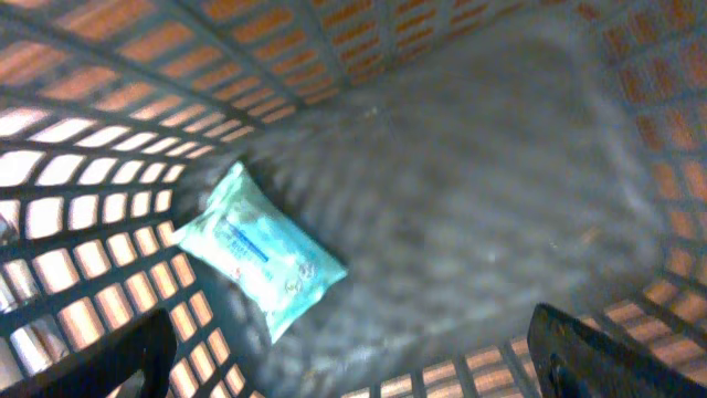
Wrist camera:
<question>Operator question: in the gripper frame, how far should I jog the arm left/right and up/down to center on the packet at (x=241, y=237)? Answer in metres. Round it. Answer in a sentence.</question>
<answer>The sideways and vertical offset from the gripper's axis to the packet at (x=241, y=237) is 0.09m to the left and 0.07m down.</answer>
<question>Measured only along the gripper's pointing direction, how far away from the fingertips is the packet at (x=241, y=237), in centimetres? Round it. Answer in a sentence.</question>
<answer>The remaining forward travel before the fingers are even with the packet at (x=241, y=237) is 16cm.</answer>
